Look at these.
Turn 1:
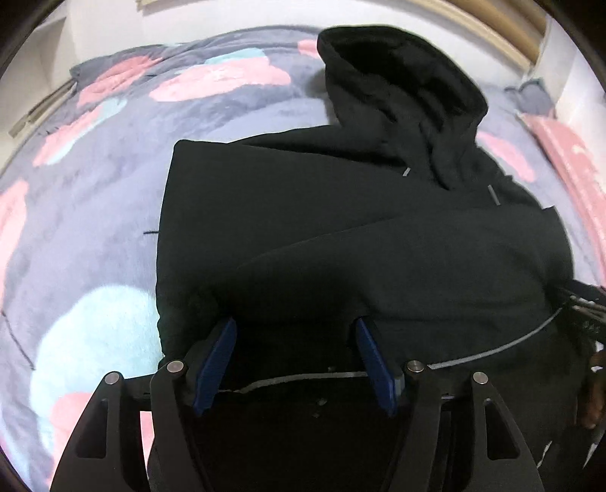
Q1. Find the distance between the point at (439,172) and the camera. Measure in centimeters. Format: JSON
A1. {"estimate_cm": 19.6}

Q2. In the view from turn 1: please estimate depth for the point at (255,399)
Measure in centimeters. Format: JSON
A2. {"estimate_cm": 10.5}

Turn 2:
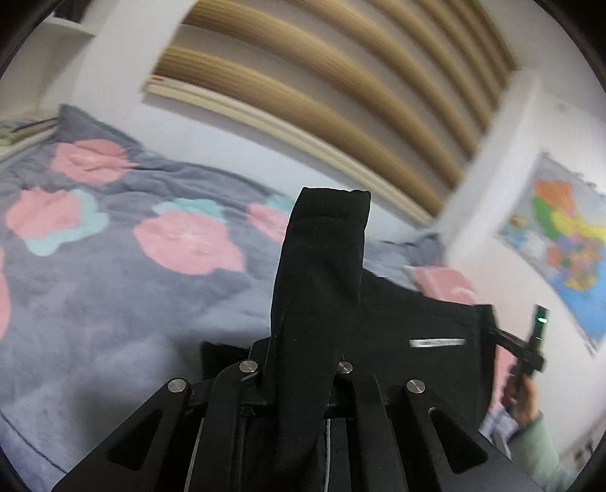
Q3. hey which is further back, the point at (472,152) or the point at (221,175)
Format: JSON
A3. {"estimate": "point at (472,152)"}

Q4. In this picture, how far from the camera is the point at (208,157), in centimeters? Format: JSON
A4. {"estimate_cm": 69.8}

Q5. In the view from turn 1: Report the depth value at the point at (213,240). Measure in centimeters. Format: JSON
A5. {"estimate_cm": 13.8}

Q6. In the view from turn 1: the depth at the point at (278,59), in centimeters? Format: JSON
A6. {"estimate_cm": 35.2}

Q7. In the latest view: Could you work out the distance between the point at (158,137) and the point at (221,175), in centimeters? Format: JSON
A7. {"estimate_cm": 27.0}

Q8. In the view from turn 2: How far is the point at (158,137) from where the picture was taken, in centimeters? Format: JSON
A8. {"estimate_cm": 60.0}

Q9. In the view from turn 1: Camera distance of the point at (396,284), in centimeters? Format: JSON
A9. {"estimate_cm": 12.7}

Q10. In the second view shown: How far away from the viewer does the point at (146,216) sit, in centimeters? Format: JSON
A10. {"estimate_cm": 40.7}

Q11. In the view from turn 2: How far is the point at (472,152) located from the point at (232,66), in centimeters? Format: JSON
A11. {"estimate_cm": 118.2}

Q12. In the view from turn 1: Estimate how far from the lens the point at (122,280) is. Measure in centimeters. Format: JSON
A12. {"estimate_cm": 14.0}

